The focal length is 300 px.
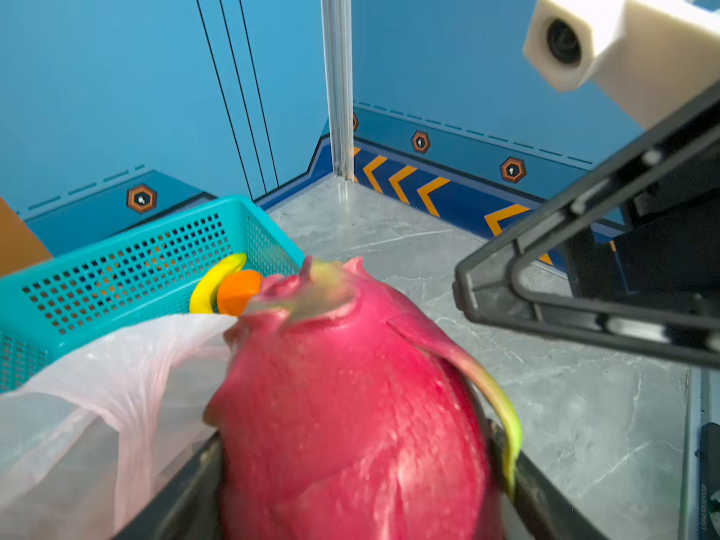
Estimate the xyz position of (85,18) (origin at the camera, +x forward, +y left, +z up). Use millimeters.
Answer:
(364, 335, 287)

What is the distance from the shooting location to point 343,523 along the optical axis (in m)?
0.061

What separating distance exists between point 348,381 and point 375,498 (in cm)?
2.3

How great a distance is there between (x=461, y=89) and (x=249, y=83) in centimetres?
38.6

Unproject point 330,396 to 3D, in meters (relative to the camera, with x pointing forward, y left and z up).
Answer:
(0.073, 0.007, -0.028)

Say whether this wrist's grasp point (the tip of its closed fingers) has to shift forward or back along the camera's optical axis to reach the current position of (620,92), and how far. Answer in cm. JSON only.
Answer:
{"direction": "forward", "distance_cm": 2.7}

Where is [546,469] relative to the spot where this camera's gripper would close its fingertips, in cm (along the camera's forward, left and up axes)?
(23.1, -19.9, -14.9)

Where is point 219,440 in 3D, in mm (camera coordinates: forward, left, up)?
(79, 36, -41)

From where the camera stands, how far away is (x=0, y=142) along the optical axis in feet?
1.156

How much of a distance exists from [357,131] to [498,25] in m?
0.360

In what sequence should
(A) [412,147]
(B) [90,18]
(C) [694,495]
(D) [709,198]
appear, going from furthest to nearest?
(A) [412,147] > (B) [90,18] > (C) [694,495] > (D) [709,198]

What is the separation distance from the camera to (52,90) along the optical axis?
0.367 m

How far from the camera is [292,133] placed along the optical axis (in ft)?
2.195

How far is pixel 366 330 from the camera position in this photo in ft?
0.278

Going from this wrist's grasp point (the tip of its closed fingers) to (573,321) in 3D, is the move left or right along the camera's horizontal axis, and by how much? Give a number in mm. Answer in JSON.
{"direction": "right", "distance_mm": 51}

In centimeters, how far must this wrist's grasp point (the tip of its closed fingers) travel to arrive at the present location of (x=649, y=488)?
40.3

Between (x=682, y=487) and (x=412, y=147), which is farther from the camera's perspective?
(x=412, y=147)

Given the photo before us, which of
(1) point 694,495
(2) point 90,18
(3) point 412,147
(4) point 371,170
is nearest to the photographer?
(1) point 694,495

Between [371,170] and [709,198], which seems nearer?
[709,198]

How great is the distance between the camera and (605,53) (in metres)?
0.112

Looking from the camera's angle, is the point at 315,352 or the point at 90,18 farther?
the point at 90,18

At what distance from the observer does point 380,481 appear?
65mm

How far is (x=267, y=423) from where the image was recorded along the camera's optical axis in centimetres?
7.2

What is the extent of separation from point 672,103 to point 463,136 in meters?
0.518

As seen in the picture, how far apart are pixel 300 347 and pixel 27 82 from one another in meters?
0.511

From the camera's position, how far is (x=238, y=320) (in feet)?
0.305

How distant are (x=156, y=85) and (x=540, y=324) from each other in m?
0.575
